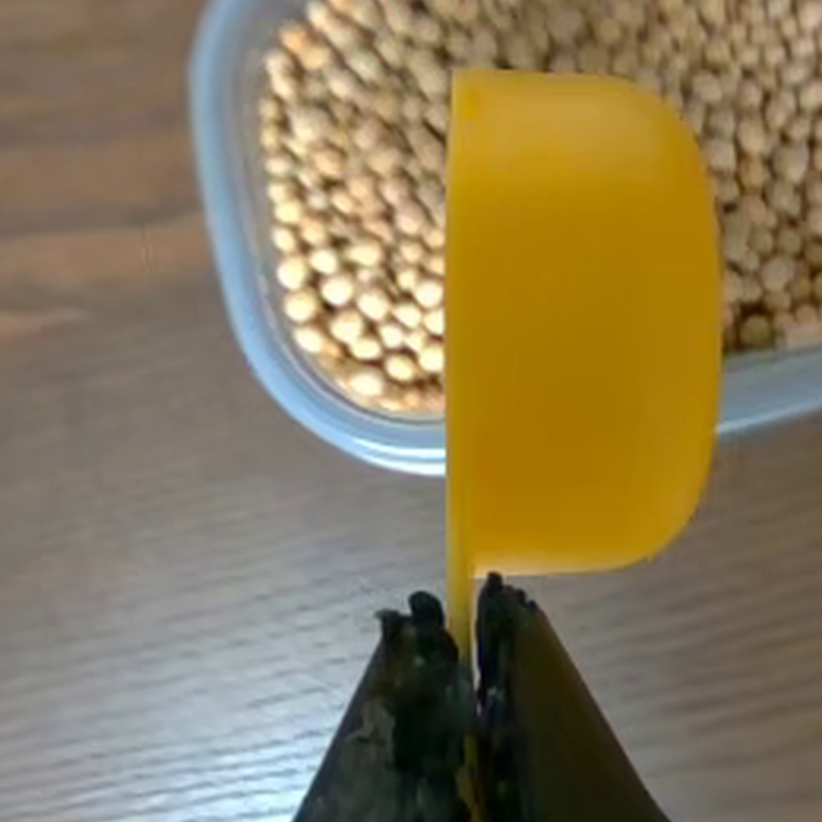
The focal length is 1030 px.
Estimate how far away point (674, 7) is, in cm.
23.0
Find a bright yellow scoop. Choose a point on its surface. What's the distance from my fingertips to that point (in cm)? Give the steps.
Where the fingertips would meet: pixel (433, 706), depth ≈ 9.5 cm
Bright yellow scoop: pixel (583, 241), depth ≈ 10.3 cm
Forward = object depth − fingertip depth = 10.3 − 9.5 = 0.8 cm
Right of the fingertips ≈ 1.5 cm
Down from the fingertips ≈ -4.4 cm
Distance = √(forward² + right² + down²) = √(0.8² + 1.5² + (-4.4)²) = 4.7 cm
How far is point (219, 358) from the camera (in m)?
0.27
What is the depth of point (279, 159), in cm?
21.4
